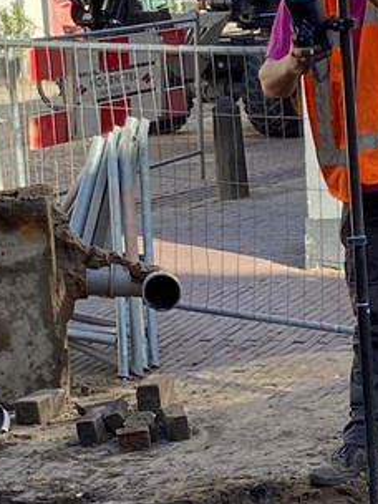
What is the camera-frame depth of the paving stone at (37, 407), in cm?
723.8
